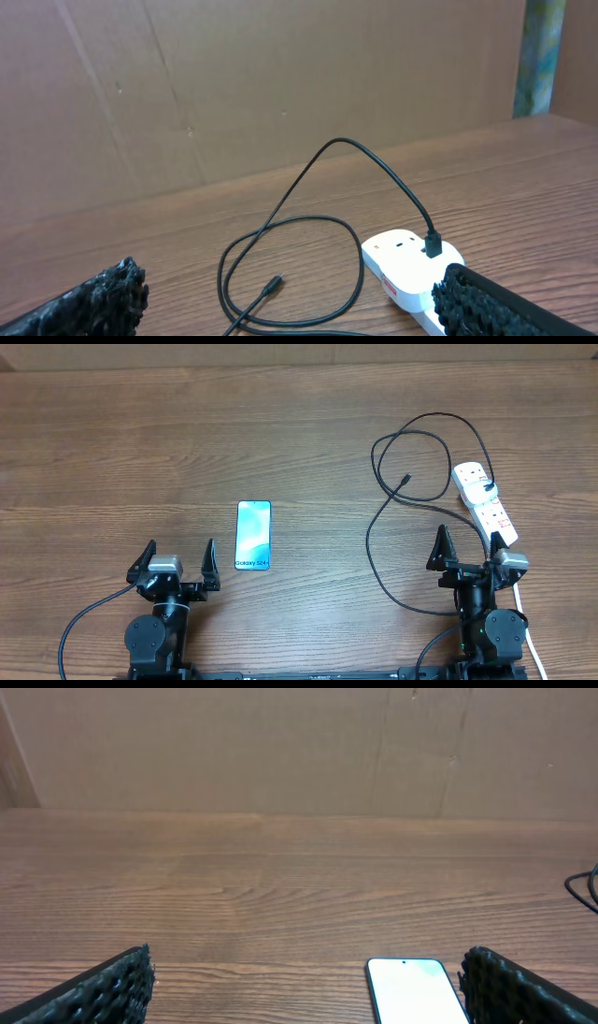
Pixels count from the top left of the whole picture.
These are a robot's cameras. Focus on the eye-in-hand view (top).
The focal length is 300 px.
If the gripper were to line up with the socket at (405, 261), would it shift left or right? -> Right.
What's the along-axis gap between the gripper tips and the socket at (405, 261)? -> 13.8 cm.
